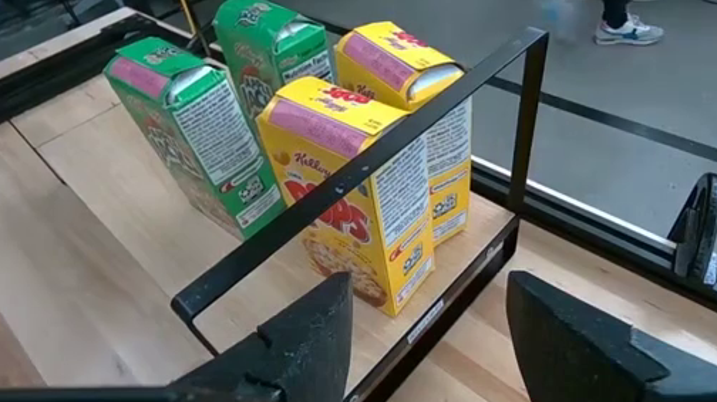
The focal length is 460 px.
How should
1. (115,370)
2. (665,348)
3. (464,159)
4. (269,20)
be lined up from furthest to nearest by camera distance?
(115,370)
(269,20)
(464,159)
(665,348)

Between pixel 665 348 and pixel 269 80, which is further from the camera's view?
pixel 269 80

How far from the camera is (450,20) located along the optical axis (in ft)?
8.46

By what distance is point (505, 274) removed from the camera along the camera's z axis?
336 millimetres

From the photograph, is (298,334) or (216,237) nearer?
(298,334)

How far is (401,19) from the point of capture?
2664mm

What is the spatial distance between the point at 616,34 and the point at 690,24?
0.38m

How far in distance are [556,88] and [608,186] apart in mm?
624

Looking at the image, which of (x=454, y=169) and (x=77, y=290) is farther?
(x=77, y=290)

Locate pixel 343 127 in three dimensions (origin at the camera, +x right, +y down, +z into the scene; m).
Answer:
(-0.006, -0.032, 0.199)

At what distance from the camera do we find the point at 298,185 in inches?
9.78

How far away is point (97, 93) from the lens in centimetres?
62.1

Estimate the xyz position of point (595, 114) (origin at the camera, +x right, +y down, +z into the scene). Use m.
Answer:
(0.953, -0.350, 1.800)

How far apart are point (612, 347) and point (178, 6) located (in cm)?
356.6

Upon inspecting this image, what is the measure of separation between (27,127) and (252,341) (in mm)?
649

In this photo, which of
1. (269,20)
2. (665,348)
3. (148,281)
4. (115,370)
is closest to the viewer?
(665,348)

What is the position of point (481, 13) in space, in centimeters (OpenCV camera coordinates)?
(69.5, -105.9, 258.0)

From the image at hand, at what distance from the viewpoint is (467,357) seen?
0.30 m

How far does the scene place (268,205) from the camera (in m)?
0.33

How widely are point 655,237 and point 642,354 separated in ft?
1.04

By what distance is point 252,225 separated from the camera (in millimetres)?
329

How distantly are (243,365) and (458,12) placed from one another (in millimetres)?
2861

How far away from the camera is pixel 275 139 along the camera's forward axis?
0.23 metres
